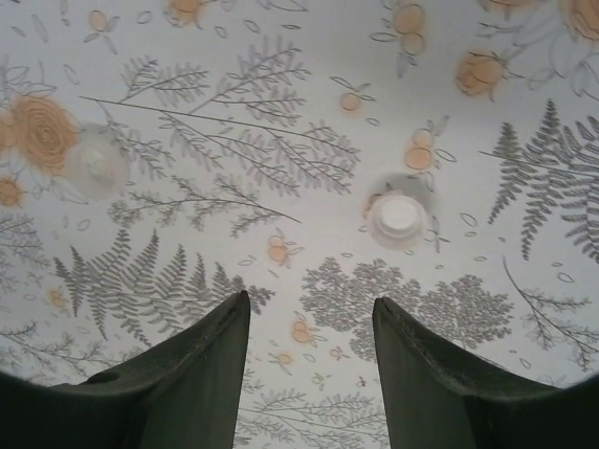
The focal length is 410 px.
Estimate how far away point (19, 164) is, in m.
0.253
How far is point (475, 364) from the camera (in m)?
0.083
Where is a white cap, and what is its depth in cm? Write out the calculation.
Position in the image: (398, 217)
Opposite edges: (372, 209), (423, 235)
Span in the image = sqrt((423 - 372)**2 + (235 - 209)**2) = 57 px
Real span ~ 3.0 cm
Distance from the camera = focal length * real span / span in the image = 410 * 3.0 / 57 = 21.6 cm
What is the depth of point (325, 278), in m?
0.243
